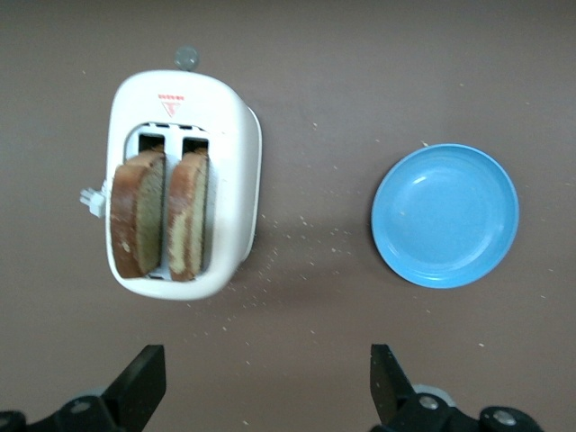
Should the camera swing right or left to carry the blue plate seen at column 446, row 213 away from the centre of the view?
left
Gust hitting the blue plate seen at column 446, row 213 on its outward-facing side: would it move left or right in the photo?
left
